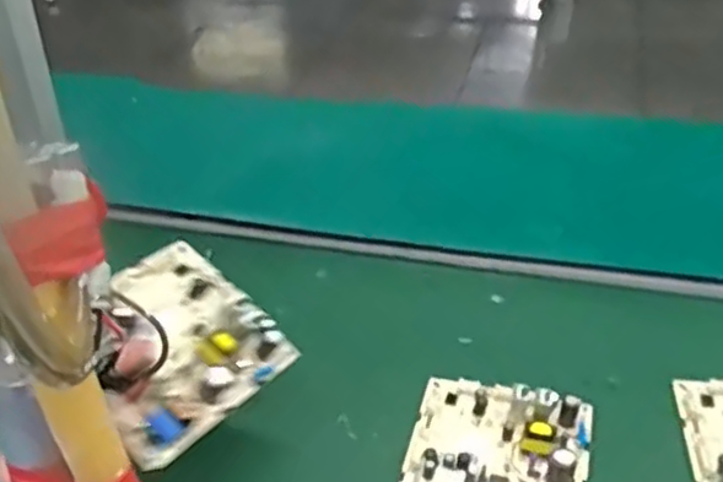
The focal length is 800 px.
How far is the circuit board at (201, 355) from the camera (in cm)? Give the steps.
Edge pixels: (130, 457), (283, 332)
Actual span ≈ 12.7 cm
Span in the image = sqrt((283 - 130)^2 + (457 - 332)^2) = 198 px
Distance from the camera = focal length * actual span / span in the image = 800 * 12.7 / 198 = 51.3 cm
